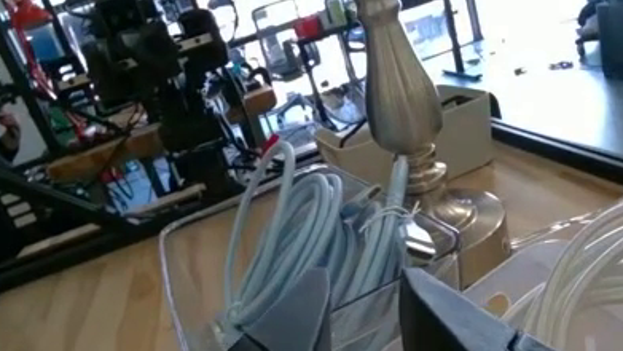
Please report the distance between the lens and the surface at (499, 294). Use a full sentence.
The distance between the lens and the surface at (499, 294) is 27 cm.
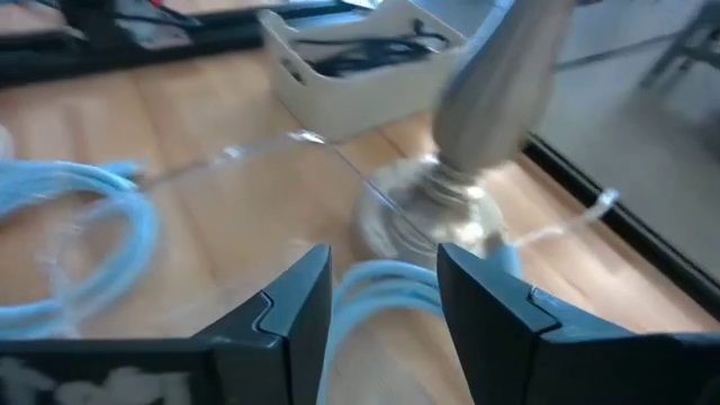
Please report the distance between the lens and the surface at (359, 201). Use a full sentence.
The distance between the lens and the surface at (359, 201) is 30 cm.
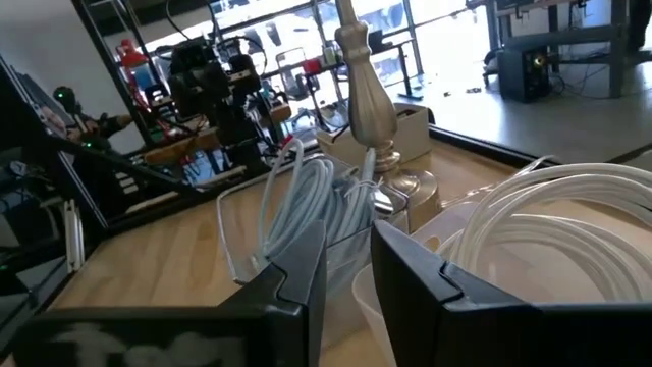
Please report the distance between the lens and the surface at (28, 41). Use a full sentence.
The distance between the lens and the surface at (28, 41) is 345 cm.
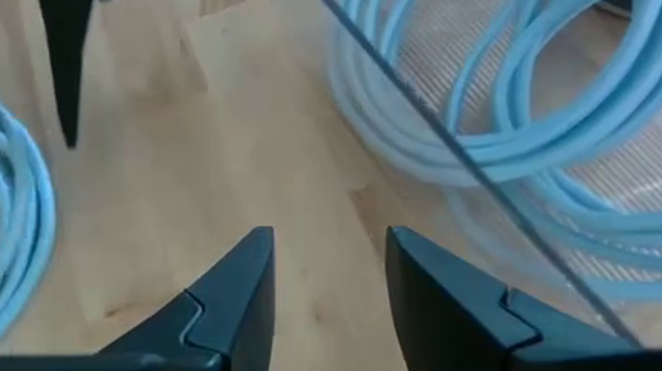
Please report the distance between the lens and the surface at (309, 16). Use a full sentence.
The distance between the lens and the surface at (309, 16) is 27 cm.
